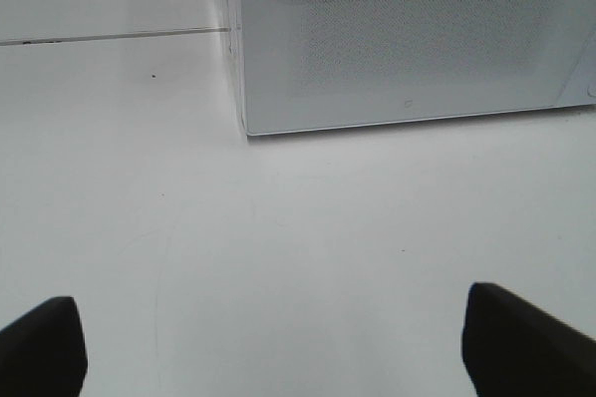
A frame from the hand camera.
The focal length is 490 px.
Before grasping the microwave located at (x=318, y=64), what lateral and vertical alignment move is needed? right 1.9 inches; up 1.6 inches
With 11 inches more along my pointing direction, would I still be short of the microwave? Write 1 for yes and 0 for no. 1
